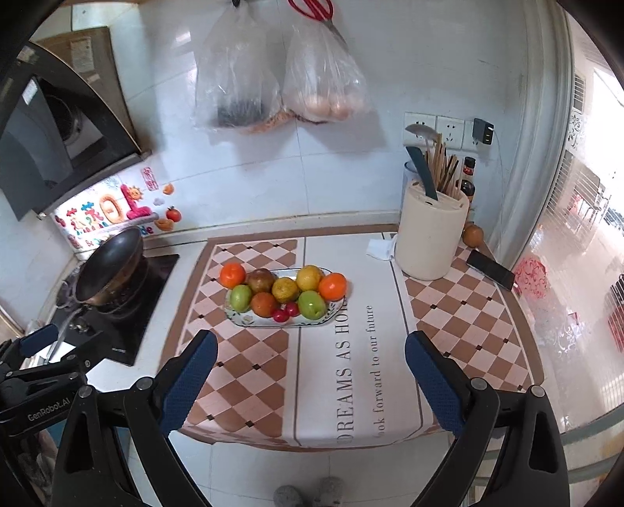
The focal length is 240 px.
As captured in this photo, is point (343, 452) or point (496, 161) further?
point (343, 452)

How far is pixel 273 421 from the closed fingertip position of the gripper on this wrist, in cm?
34.9

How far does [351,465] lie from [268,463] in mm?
389

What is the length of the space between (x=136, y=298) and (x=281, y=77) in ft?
2.286

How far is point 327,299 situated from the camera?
1.633ft

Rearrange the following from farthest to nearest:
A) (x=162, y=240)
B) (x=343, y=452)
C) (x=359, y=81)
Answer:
(x=343, y=452), (x=162, y=240), (x=359, y=81)

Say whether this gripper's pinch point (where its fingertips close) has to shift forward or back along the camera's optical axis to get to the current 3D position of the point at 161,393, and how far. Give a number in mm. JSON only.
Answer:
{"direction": "back", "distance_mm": 64}

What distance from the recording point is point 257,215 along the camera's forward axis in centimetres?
71.3

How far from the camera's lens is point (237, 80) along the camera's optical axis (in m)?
0.339

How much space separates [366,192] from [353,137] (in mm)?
169

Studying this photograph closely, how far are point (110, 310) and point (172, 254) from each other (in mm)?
298

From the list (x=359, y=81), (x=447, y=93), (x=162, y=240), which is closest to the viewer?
(x=359, y=81)

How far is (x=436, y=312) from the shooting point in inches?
18.93

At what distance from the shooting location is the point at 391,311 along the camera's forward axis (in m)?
0.503

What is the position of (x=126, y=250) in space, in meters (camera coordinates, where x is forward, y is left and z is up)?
(0.626, 0.608, 0.048)

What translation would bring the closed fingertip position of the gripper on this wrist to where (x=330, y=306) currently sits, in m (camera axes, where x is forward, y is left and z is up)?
(0.391, -0.042, -0.054)

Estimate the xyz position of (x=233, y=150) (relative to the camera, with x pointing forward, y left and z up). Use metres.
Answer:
(0.555, 0.200, 0.299)

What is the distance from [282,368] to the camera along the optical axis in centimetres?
44.2

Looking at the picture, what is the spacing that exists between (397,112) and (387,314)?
0.480 metres

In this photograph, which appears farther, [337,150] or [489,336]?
[337,150]

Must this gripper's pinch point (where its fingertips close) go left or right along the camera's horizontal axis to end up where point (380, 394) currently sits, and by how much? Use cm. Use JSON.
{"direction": "right", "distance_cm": 12.7}

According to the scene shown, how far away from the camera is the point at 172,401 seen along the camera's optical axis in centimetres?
6.8

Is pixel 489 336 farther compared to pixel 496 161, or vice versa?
pixel 496 161

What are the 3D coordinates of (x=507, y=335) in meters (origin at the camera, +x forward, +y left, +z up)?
(0.401, -0.456, -0.162)

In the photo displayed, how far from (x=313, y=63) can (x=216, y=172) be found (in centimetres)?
39.3

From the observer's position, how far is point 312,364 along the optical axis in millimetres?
443

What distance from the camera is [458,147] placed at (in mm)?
507
